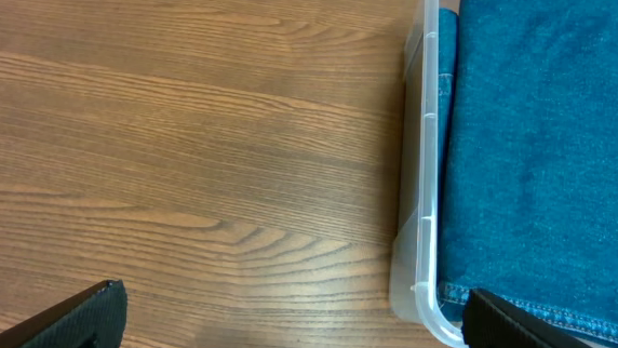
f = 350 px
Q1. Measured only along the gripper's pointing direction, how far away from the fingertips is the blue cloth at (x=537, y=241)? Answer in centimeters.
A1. 13.1 cm

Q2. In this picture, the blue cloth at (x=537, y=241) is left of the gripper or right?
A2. right

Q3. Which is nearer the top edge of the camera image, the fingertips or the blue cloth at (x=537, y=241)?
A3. the blue cloth at (x=537, y=241)

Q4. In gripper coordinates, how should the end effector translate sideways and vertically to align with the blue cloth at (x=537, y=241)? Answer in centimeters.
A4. right 17.3 cm, down 7.7 cm

